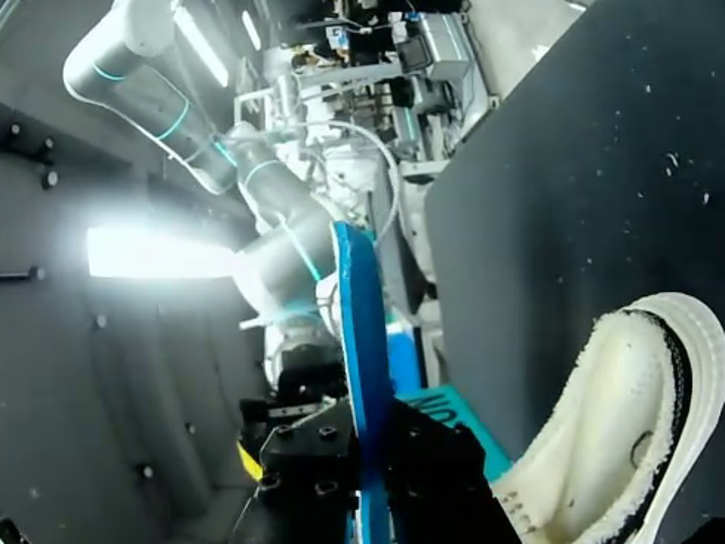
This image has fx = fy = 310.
<question>Tell me the distance between the camera and pixel column 181, row 469.
a. 24.20 m
b. 11.43 m
c. 5.40 m
d. 2.55 m</question>
<answer>d</answer>
<question>distance from camera to pixel column 230, row 80?
a. 3.80 m
b. 17.28 m
c. 8.10 m
d. 1.78 m</question>
<answer>a</answer>
<question>depth from camera for pixel column 488, row 196
a. 0.67 m
b. 0.32 m</question>
<answer>b</answer>
<question>In this photo, does pixel column 184, row 319 lie less than 2 m from the point the shot was taken from?
a. No
b. Yes</question>
<answer>a</answer>
<question>From the camera's viewpoint, is pixel column 246, row 43 closer in than pixel column 153, row 187?
a. Yes
b. No</question>
<answer>b</answer>
<question>Tell me the distance between the camera and pixel column 197, row 246.
a. 2.67 m
b. 1.26 m</question>
<answer>a</answer>
